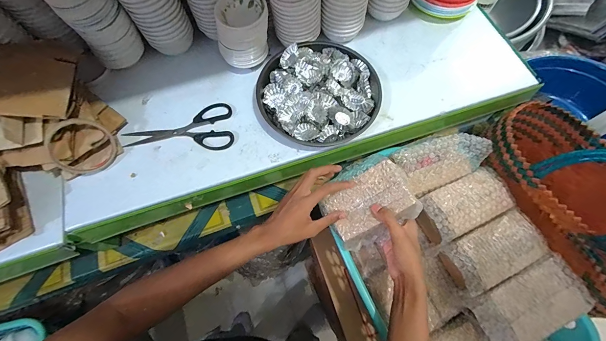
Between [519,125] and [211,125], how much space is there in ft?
2.167

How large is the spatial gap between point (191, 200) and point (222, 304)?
142.3cm

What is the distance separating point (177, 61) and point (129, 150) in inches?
8.07

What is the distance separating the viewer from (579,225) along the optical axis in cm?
43.7

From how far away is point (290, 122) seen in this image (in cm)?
47.1

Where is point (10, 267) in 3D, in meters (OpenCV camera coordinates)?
(-0.452, 0.150, 0.424)

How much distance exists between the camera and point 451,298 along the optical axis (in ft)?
1.650

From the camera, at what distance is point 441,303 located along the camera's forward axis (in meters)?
0.501

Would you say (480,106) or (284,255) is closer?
(480,106)

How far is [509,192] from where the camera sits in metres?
0.492

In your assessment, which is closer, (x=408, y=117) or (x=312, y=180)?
(x=312, y=180)

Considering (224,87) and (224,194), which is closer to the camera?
(224,194)

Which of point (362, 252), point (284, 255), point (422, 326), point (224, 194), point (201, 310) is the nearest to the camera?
point (422, 326)

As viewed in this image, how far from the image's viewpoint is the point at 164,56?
1.810ft

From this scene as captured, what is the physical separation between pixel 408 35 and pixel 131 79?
56.6 centimetres

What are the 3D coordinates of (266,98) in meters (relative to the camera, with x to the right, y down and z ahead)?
(-0.066, -0.129, 0.491)

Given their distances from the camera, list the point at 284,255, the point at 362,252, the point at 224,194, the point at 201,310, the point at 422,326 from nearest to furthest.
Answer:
the point at 422,326
the point at 224,194
the point at 362,252
the point at 284,255
the point at 201,310

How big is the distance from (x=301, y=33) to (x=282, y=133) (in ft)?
0.684

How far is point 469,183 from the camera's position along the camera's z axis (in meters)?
0.491

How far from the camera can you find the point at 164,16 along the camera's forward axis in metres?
0.498

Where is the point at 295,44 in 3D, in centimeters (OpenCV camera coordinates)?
(-1.4, -23.4, 51.4)

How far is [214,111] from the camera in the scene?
1.654 ft

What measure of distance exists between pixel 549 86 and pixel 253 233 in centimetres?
98.8
